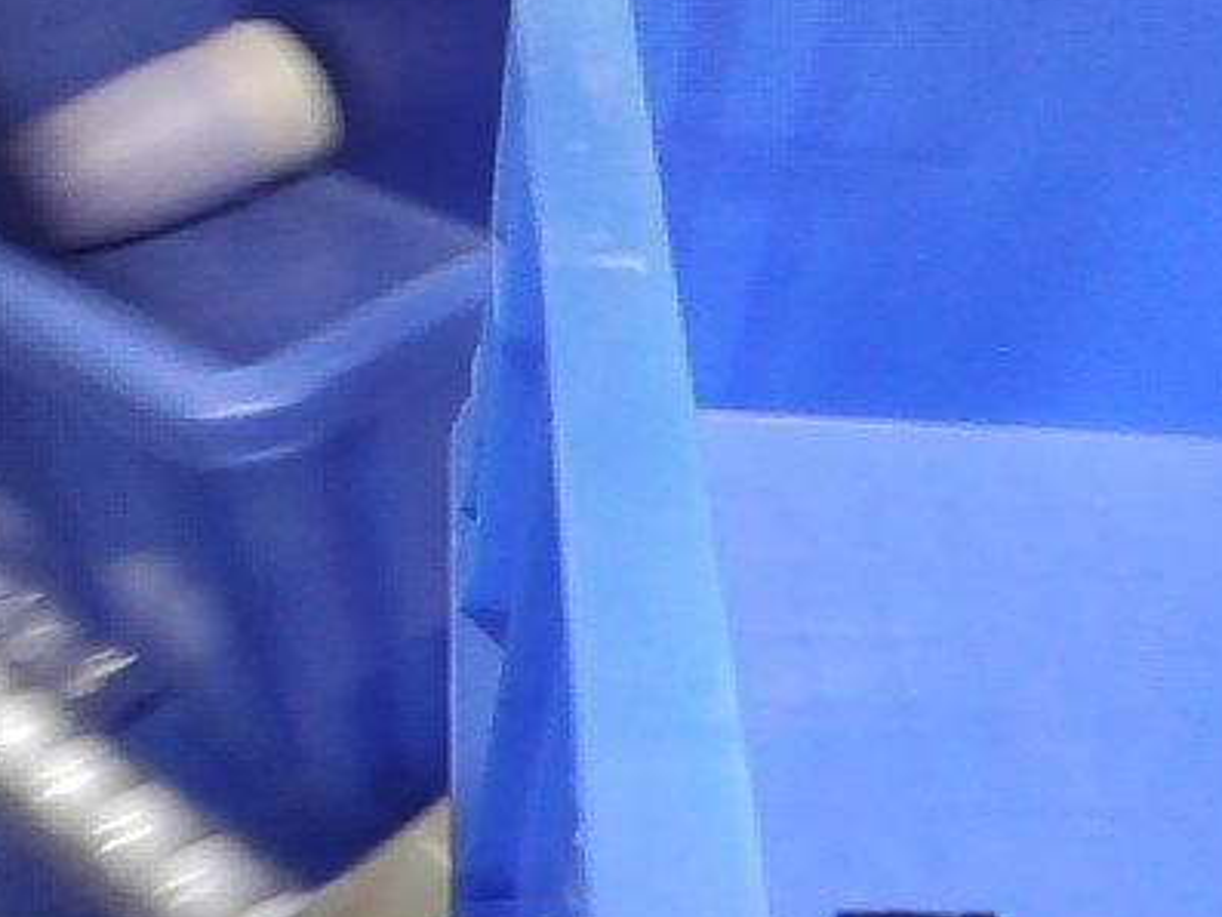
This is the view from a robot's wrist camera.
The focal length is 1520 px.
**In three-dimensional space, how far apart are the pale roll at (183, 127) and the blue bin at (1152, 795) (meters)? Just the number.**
0.56

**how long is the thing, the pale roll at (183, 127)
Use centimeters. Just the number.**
15

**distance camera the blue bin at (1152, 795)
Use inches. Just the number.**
13

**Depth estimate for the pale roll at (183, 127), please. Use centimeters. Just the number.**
70

